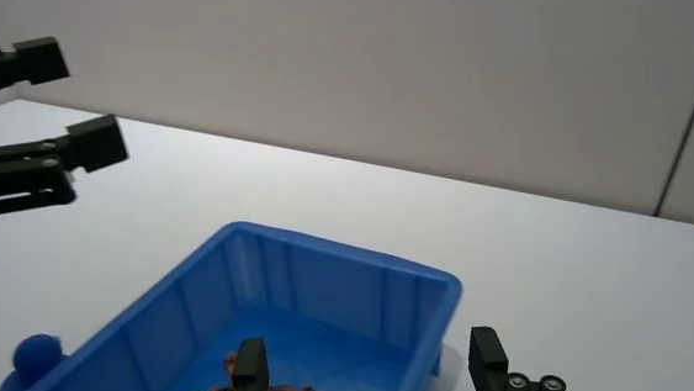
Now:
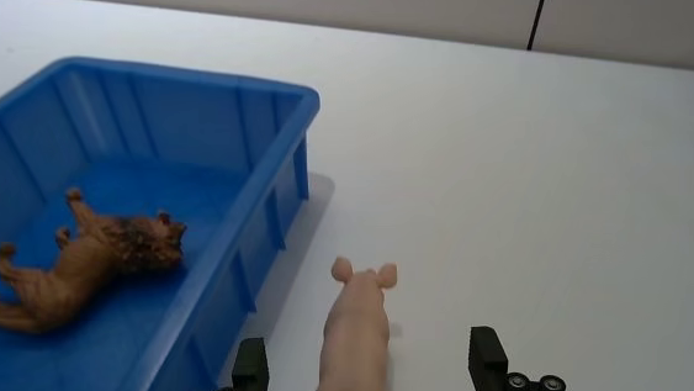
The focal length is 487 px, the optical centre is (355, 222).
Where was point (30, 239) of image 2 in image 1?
[183, 388]
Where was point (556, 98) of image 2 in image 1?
[693, 276]
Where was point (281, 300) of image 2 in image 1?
out of view
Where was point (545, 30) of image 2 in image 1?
[674, 197]
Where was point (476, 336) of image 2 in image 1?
on the gripper
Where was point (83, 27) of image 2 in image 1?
[232, 166]
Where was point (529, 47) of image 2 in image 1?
[657, 213]
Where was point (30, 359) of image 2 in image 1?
out of view
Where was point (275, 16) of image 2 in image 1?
[401, 163]
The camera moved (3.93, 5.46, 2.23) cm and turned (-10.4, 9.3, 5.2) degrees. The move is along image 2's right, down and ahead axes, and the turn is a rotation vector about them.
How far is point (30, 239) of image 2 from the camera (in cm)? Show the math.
Same point in image 1: (183, 388)
Lens distortion: small
Corrected for the turn = (183, 388) rotated by (10.4, -9.3, -5.2) degrees = (112, 321)
Parallax in x = 112 - 30 = 82 px
Pixels from centre = 112 - 355 = -243 px
Depth = (focal length · move right - pixels from centre · move ahead) / parallax = (487 · 3.93 - (-243) · 2.23) / 82 = (1913.91 - (-541.89)) / 82 = 2455.8 / 82 = 29.9 cm
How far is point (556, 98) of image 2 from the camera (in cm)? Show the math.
Same point in image 1: (693, 276)
Lens distortion: small
Corrected for the turn = (693, 276) rotated by (10.4, -9.3, -5.2) degrees = (587, 162)
Parallax in y = 162 - 98 = 64 px
Pixels from centre = 162 - 222 = -60 px
Depth = (focal length · move down - pixels from centre · move ahead) / parallax = (487 · 5.46 - (-60) · 2.23) / 64 = (2659.02 - (-133.8)) / 64 = 2792.82 / 64 = 43.6 cm
